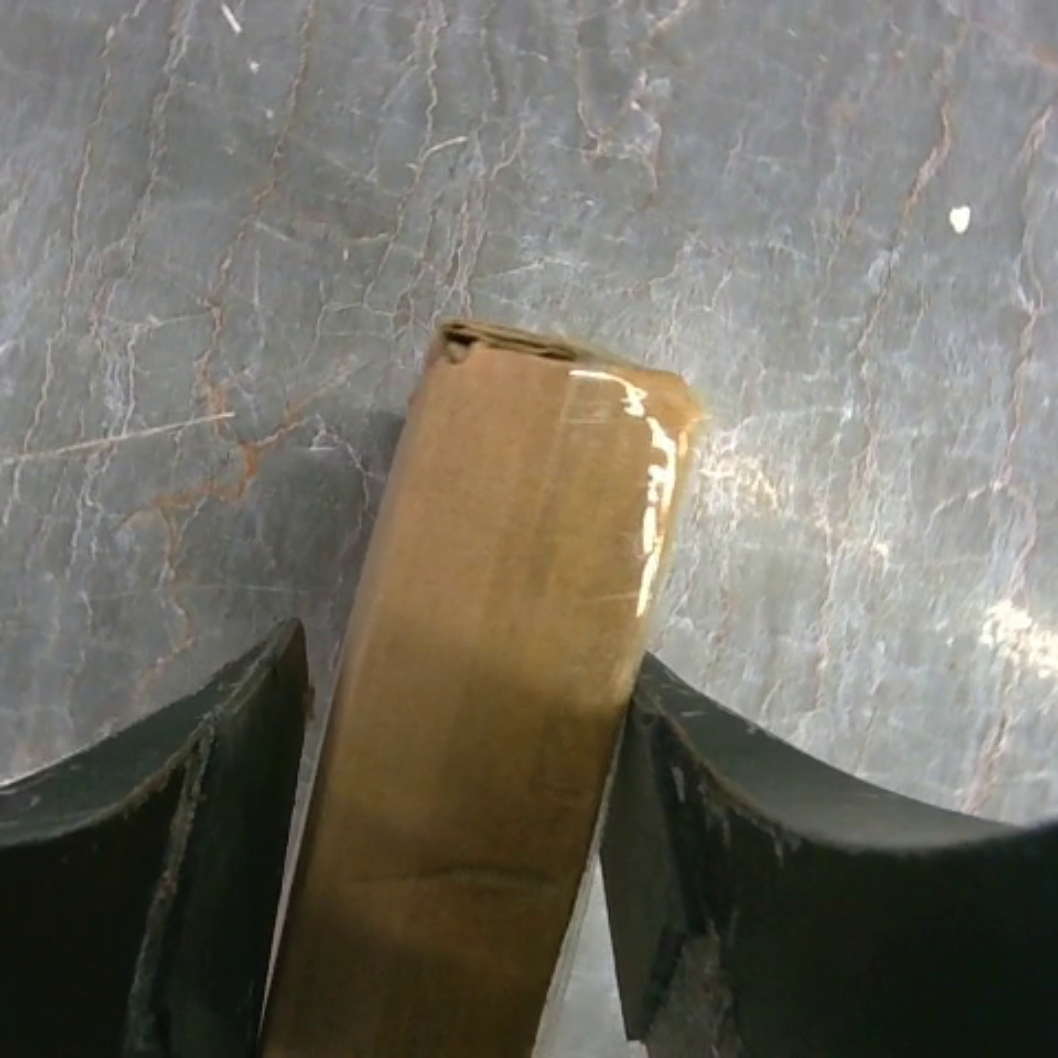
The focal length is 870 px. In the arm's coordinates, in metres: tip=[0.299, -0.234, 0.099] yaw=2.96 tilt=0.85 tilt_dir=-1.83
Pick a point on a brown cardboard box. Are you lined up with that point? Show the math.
Brown cardboard box: at (519, 508)
Going straight down, the gripper lands at: (440, 644)
Gap right in the image ≈ 0.007 m
Gap up in the image ≈ 0.024 m
Image right, in the arm's axes = (cos(yaw), sin(yaw)) = (cos(2.96), sin(2.96)) = (-0.984, 0.181)
Image up, in the arm's axes = (-sin(yaw), cos(yaw)) = (-0.181, -0.984)
Move = gap right × image right + gap up × image up = 0.007 × (-0.984, 0.181) + 0.024 × (-0.181, -0.984) = (-0.011, -0.022) m
New position = tip + move = (0.299, -0.234) + (-0.011, -0.022) = (0.288, -0.256) m
Distance to move = √((-0.011)² + (-0.022)²) = 0.025 m
Lined up (within 0.02 m)? 0.025 ≥ 0.02, so no
